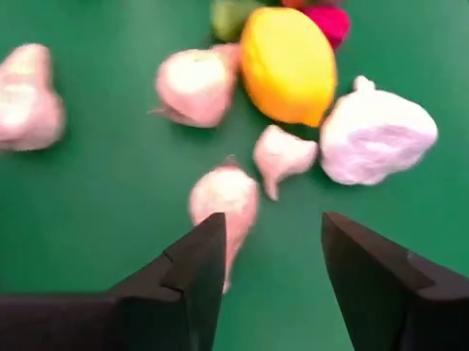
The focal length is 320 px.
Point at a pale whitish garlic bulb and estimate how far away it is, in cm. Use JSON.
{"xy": [195, 79], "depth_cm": 16.6}
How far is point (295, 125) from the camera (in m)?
0.206
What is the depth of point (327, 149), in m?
0.172
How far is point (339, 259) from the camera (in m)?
0.091
